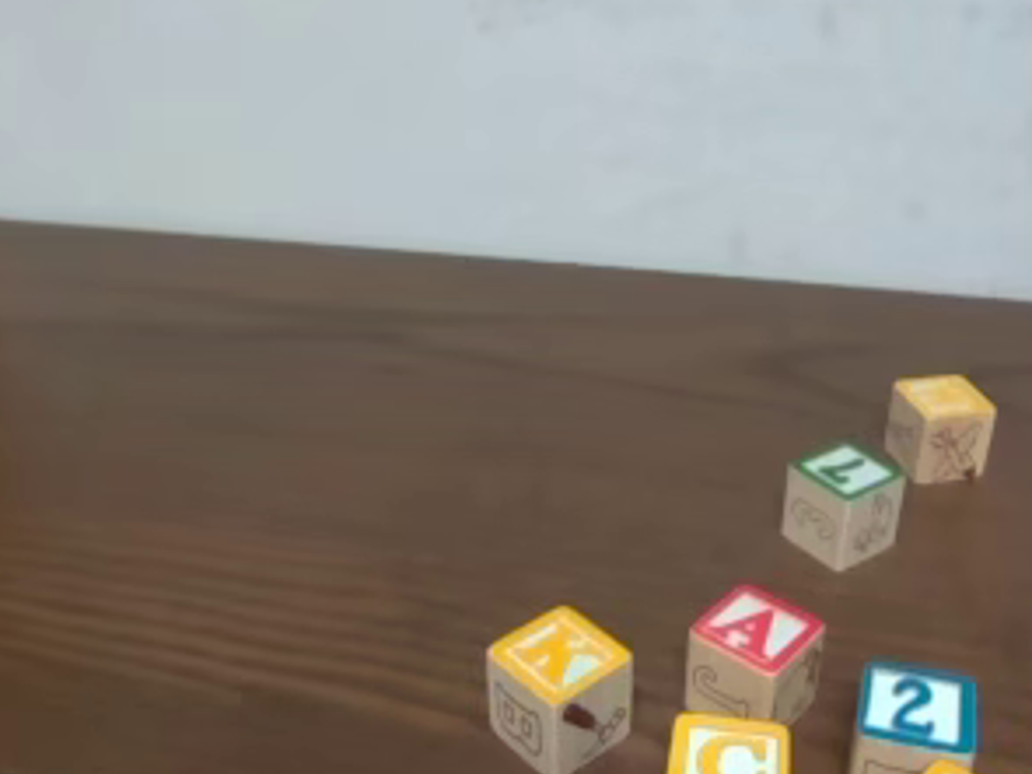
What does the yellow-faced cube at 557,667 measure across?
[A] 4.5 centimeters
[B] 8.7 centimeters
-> A
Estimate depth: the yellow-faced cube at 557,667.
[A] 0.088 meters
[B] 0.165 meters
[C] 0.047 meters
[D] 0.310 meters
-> D
